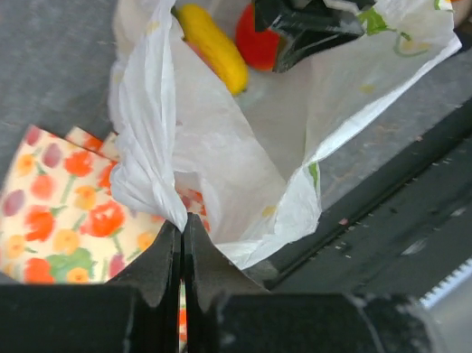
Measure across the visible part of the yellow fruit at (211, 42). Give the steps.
True size ≈ 12.4 cm
Opposite edges: (181, 7), (246, 84)
Apparent size = √((246 - 181)² + (84 - 7)²) = 101 px
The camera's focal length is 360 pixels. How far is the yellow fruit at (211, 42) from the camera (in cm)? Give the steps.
Depth = focal length × true size / apparent size = 360 × 12.4 / 101 = 44.2 cm
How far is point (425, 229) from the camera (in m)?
0.421
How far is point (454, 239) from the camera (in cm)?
42.0
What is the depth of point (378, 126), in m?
0.438
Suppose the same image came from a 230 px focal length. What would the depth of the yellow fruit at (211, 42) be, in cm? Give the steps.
Depth = focal length × true size / apparent size = 230 × 12.4 / 101 = 28.2 cm
